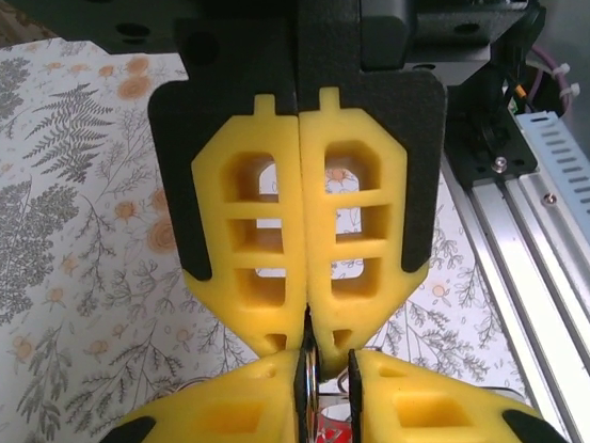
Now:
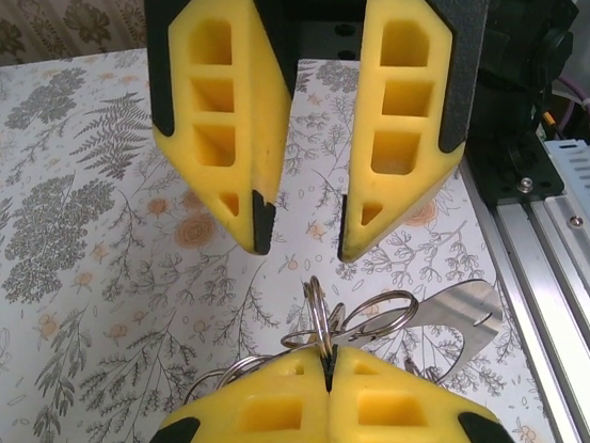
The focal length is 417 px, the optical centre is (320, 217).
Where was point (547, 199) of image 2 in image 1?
[521, 176]
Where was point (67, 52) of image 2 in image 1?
[5, 39]
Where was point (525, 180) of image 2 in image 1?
[499, 160]
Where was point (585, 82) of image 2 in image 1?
[554, 50]
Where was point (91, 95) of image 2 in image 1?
[38, 89]
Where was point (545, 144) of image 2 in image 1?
[517, 119]
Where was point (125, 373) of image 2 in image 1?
[110, 390]
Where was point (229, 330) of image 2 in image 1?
[214, 337]
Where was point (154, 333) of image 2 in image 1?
[136, 346]
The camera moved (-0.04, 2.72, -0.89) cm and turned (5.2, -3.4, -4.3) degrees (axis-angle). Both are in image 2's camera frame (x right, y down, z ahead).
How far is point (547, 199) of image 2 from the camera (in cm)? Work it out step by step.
Match in image 1: (521, 176)
Lens distortion: small
Without the rotation = (521, 176) rotated by (-5.2, 3.4, 4.3) degrees = (553, 230)
Disparity in y = 230 - 199 = 31 px
Pixels from centre = 230 - 217 = 13 px
Depth = (focal length * move down - pixels from centre * move ahead) / disparity = (417 * 2.72 - 13 * (-0.89)) / 31 = (1134.24 - (-11.57)) / 31 = 1145.81 / 31 = 37.0 cm
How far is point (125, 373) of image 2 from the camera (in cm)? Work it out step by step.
Match in image 1: (110, 390)
Lens distortion: small
Without the rotation = (110, 390) rotated by (-5.2, 3.4, 4.3) degrees = (119, 414)
Disparity in y = 414 - 373 = 41 px
Pixels from centre = 414 - 217 = 197 px
Depth = (focal length * move down - pixels from centre * move ahead) / disparity = (417 * 2.72 - 197 * (-0.89)) / 41 = (1134.24 - (-175.33)) / 41 = 1309.57 / 41 = 31.9 cm
